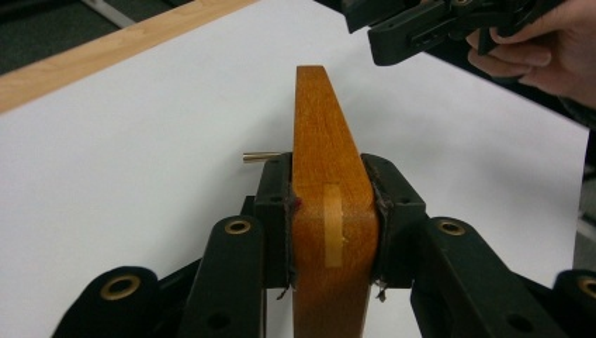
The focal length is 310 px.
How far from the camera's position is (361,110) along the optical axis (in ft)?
1.194

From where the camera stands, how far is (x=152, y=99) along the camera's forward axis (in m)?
0.325

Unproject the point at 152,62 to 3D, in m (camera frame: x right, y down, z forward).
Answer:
(-0.174, -0.127, 0.362)

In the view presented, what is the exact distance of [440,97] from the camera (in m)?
0.404

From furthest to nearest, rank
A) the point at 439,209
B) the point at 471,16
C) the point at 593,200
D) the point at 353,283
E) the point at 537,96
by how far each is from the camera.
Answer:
the point at 593,200, the point at 537,96, the point at 439,209, the point at 471,16, the point at 353,283

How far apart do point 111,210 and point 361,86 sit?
0.310m

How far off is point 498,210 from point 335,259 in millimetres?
295

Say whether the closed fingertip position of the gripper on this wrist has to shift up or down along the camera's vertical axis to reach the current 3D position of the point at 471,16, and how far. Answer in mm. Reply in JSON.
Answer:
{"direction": "up", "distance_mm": 88}

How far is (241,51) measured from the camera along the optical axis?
1.317ft

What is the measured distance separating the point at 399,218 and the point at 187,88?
32.5 centimetres

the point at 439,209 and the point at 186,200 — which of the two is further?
the point at 439,209

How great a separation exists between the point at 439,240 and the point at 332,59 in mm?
390

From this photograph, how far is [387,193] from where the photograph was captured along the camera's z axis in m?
0.081

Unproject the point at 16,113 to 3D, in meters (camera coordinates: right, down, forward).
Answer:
(-0.268, -0.053, 0.288)

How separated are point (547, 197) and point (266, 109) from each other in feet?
1.039

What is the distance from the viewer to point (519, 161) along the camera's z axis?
350 mm

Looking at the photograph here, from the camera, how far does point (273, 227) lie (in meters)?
0.077

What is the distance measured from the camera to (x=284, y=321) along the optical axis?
0.701ft

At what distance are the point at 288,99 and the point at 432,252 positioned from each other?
310 mm

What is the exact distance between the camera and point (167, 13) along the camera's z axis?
1.533 ft

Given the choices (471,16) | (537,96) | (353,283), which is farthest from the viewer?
(537,96)

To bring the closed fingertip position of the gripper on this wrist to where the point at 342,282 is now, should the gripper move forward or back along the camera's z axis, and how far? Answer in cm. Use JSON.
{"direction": "back", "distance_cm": 3.4}

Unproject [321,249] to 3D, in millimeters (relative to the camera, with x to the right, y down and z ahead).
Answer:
(6, 20, 76)

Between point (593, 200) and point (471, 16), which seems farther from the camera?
point (593, 200)

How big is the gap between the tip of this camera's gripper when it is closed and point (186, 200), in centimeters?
18.0

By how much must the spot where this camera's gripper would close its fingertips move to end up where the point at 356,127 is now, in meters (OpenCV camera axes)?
(0.056, -0.055, 0.232)

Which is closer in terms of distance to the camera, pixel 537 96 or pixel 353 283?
pixel 353 283
